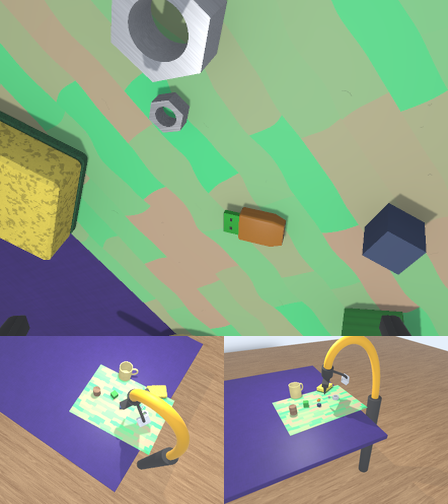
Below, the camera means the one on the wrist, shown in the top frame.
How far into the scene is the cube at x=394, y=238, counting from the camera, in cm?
18.9 cm
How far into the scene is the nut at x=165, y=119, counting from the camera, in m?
0.210 m
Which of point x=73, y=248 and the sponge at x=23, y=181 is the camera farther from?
Point x=73, y=248
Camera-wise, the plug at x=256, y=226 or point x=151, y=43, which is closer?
Point x=151, y=43
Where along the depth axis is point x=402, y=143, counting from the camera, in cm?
18.3 cm
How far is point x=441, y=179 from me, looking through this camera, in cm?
18.7 cm
